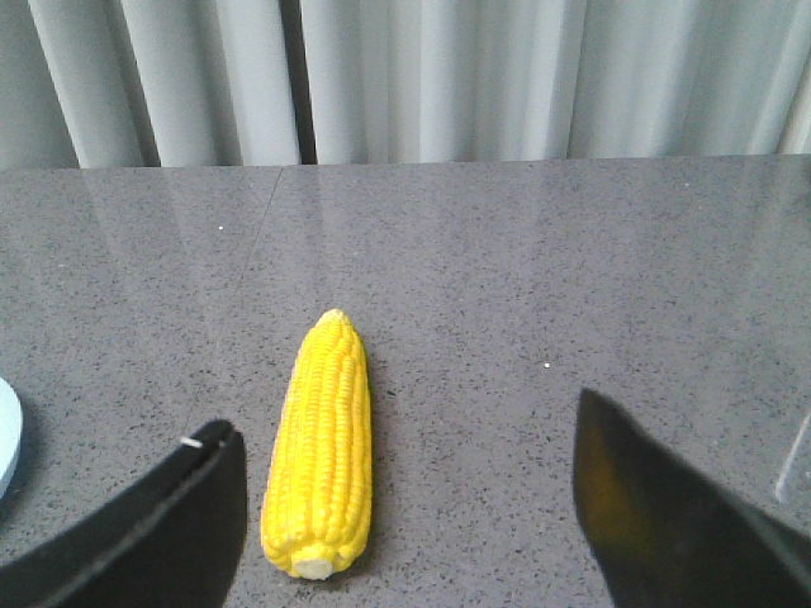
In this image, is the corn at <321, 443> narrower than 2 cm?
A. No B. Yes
A
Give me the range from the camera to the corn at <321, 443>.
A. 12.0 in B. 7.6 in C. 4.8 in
A
